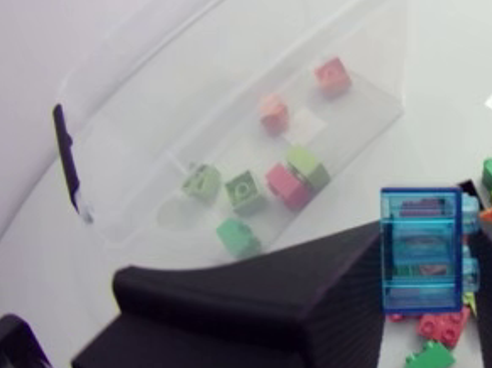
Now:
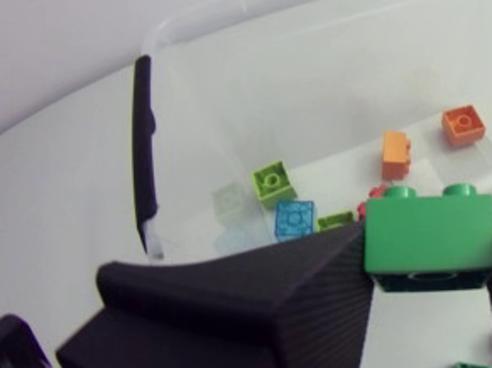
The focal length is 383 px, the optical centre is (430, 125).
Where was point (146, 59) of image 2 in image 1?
[58, 107]
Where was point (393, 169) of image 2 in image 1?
[274, 123]
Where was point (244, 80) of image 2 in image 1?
[134, 99]
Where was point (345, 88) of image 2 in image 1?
[213, 75]
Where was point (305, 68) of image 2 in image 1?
[174, 71]
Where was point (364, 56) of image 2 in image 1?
[215, 44]
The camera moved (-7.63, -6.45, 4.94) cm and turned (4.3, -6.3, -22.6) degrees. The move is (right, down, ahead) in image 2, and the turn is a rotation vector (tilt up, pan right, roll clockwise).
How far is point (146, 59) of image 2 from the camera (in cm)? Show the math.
In image 1: (58, 107)
Lens distortion: too large to triangulate
Estimated depth ≈ 16.7 cm
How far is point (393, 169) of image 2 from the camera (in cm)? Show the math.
In image 1: (274, 123)
Lens distortion: too large to triangulate
Estimated depth ≈ 32.6 cm
